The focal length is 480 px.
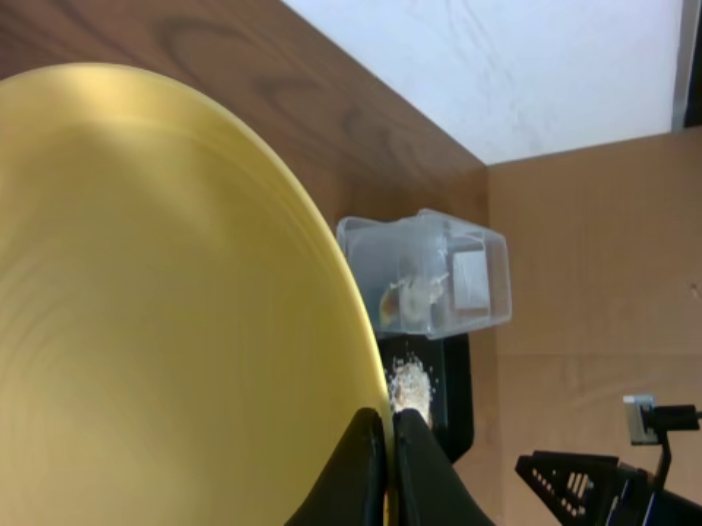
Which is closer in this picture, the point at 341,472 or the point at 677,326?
the point at 341,472

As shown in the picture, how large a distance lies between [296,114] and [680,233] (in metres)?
0.73

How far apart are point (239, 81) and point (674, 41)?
0.53 m

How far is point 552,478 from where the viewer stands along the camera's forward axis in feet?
1.25

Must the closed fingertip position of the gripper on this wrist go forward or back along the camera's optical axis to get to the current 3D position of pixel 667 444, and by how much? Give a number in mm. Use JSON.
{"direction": "forward", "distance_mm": 269}

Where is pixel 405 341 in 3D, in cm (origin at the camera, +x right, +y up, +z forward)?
(7.4, -10.5, 63.6)

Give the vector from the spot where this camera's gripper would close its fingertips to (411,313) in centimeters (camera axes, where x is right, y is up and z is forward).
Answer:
(6.8, -2.6, 47.1)

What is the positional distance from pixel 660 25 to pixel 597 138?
1.171 feet

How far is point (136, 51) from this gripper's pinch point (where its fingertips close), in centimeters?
34.3

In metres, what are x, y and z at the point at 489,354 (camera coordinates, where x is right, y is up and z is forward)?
(0.279, -0.184, 0.940)

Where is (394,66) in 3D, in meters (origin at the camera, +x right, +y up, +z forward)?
(0.057, 0.255, 0.613)

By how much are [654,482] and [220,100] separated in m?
0.46

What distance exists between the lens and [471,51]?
580 mm

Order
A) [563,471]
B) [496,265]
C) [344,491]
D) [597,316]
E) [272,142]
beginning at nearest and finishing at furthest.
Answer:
[344,491]
[563,471]
[272,142]
[496,265]
[597,316]

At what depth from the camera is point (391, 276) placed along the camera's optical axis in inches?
22.12

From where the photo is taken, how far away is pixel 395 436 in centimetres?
8.0

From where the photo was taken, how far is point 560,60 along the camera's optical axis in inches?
23.68

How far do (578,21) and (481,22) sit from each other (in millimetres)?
112

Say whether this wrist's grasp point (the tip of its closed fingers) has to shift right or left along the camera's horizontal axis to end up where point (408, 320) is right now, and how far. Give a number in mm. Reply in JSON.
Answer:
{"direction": "right", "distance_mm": 64}

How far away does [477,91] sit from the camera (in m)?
0.69

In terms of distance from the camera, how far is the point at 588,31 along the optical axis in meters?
0.54

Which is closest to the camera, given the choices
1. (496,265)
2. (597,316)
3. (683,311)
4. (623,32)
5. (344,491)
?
(344,491)

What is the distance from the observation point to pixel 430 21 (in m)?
0.52

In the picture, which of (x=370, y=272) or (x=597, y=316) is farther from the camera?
(x=597, y=316)

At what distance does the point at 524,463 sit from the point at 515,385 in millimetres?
592

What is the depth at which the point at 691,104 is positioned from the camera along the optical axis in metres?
0.77

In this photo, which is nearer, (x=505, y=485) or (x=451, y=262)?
(x=451, y=262)
